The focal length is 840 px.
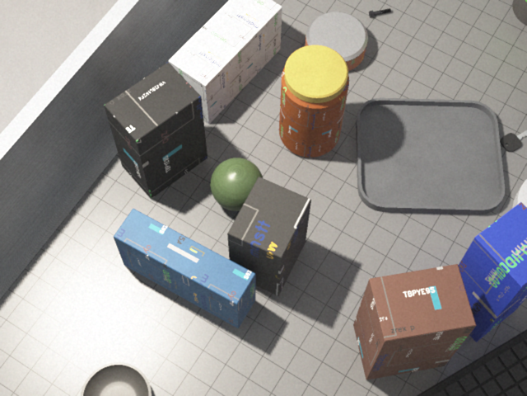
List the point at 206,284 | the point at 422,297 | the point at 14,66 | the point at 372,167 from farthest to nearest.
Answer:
the point at 14,66
the point at 372,167
the point at 206,284
the point at 422,297

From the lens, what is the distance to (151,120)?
3.146ft

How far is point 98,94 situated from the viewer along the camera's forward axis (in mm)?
1034

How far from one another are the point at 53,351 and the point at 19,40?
135.2cm

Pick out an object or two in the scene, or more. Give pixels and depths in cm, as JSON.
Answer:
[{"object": "box", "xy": [158, 129], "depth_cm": 96.3}, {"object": "tray", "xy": [429, 156], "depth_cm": 111.0}]

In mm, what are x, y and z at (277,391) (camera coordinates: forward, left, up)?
(976, -17, -223)

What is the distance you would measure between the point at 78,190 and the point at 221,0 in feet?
1.146

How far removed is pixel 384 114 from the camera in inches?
44.78

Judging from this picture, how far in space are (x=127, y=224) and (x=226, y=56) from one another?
255mm

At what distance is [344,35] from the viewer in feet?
3.789

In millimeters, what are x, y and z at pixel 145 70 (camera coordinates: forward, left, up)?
(1118, 156, 168)

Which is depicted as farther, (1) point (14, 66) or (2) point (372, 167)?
(1) point (14, 66)

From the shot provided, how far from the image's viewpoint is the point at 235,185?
102.2 centimetres

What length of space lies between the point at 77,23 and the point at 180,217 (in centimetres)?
126.1

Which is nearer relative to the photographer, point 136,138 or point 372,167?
point 136,138

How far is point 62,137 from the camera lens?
1009mm

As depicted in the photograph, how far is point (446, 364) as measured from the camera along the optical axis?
3.253 ft

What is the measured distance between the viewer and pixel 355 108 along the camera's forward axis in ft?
3.755
